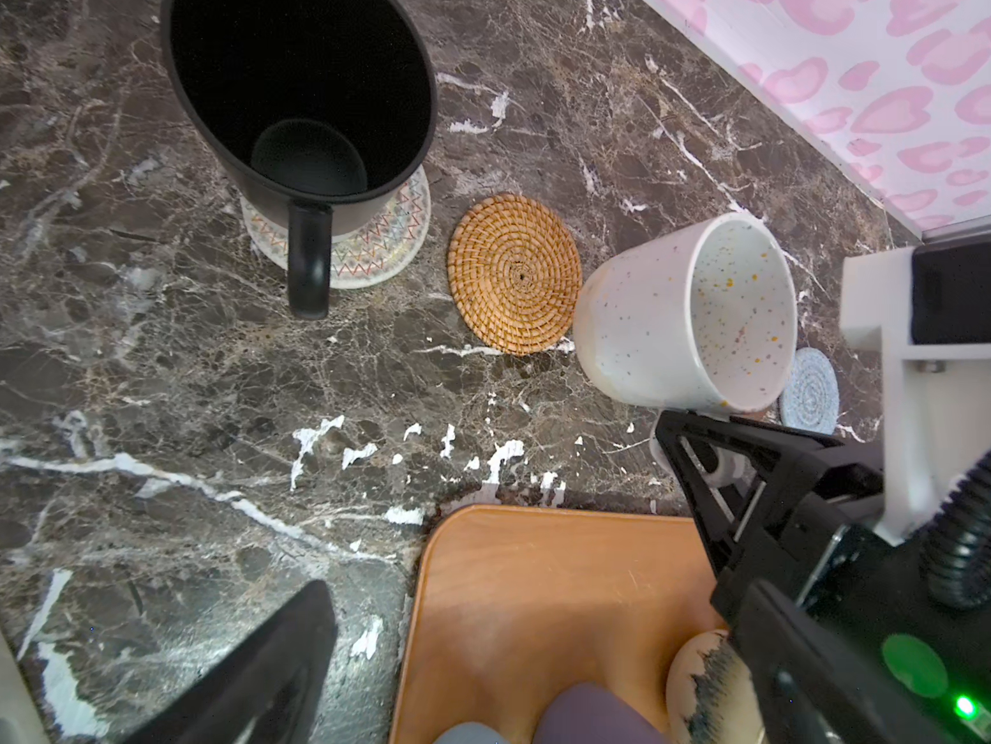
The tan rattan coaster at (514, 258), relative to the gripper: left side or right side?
It's left for the tan rattan coaster at (514, 258).

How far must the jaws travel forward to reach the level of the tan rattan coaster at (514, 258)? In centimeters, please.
24.2 cm more.

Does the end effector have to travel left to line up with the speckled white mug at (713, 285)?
no

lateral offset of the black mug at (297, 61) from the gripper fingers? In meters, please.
0.108 m left.

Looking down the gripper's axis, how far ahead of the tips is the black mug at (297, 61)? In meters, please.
Roughly 0.179 m.

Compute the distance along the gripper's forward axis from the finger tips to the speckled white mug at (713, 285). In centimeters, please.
About 18.4 cm along the axis.

